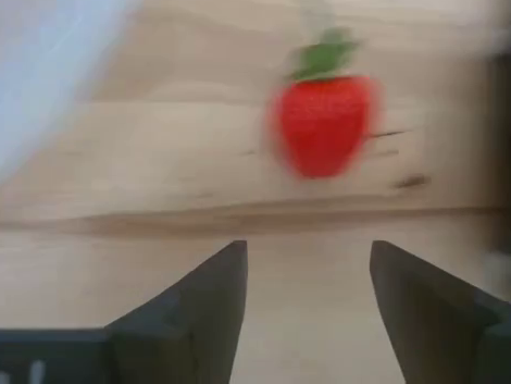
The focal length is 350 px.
In the gripper's camera frame, the direction toward the red strawberry at pixel x=323, y=122 is up.
